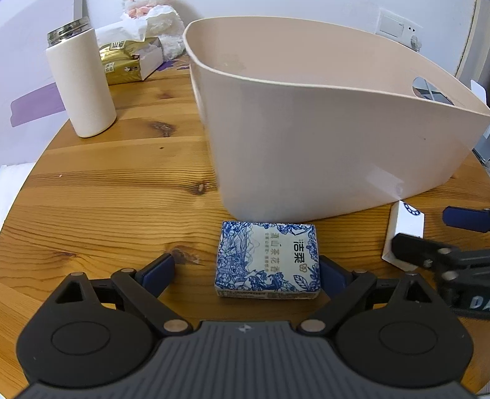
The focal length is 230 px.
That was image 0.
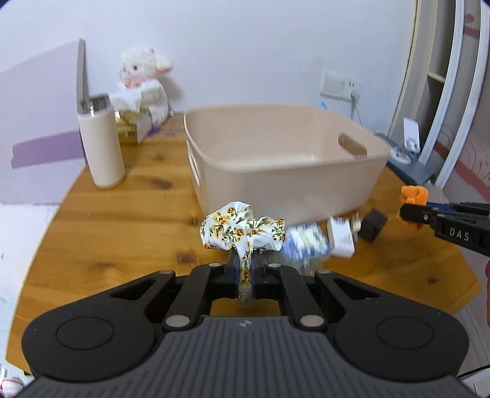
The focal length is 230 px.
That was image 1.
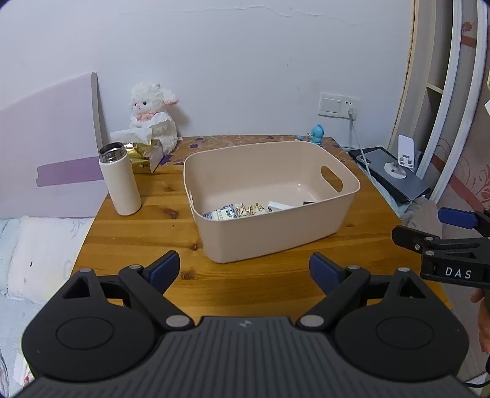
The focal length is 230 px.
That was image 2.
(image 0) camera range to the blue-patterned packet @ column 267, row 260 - 132 millimeters.
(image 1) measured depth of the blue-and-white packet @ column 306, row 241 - 269 millimeters.
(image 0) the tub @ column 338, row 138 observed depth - 98 millimeters.
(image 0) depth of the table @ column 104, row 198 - 190 millimeters.
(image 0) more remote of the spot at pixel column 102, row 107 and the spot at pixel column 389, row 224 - The spot at pixel column 102, row 107.
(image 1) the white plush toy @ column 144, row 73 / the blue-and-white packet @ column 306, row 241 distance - 550 millimeters.
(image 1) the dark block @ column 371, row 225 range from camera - 292 millimeters.
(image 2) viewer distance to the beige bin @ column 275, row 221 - 321 millimeters.
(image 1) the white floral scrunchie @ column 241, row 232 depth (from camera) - 148 millimeters.
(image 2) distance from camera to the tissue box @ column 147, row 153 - 566 millimeters.
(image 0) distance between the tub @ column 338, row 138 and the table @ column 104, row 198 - 199 millimeters.
